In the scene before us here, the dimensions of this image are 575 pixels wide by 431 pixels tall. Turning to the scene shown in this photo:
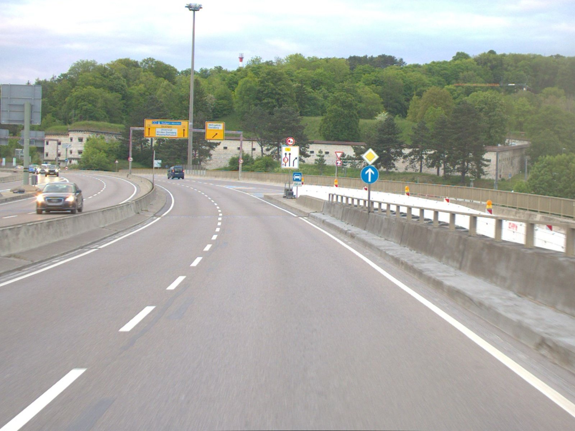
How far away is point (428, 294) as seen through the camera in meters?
18.3

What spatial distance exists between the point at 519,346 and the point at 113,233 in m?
26.1

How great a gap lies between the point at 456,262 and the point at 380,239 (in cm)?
995

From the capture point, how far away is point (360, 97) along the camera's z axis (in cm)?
3990

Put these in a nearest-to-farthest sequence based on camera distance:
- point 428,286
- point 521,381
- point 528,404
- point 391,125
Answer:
point 528,404 → point 521,381 → point 428,286 → point 391,125

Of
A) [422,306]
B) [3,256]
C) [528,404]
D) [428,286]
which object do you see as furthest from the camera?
[3,256]

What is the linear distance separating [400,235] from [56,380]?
23.6 meters

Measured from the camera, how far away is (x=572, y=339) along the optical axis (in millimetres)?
11428

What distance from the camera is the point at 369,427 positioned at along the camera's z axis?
8.03 meters

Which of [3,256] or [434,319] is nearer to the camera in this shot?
[434,319]

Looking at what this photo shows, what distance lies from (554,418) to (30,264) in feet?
56.8

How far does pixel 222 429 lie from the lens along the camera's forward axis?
801 centimetres

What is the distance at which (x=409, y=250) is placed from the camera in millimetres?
27462

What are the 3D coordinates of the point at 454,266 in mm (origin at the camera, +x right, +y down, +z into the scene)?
(3020, 918, 22226)

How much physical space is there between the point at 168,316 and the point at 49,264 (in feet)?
35.0

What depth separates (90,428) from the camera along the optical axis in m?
7.97

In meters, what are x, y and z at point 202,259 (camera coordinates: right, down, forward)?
(-1.83, 0.94, 26.62)

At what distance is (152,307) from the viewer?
53.1 feet

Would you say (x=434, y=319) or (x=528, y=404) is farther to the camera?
(x=434, y=319)

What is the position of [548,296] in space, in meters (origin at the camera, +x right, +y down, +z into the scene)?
(3.22, 0.99, 15.11)

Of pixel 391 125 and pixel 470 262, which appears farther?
pixel 391 125

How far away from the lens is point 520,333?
13368mm

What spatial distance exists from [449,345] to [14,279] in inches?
412
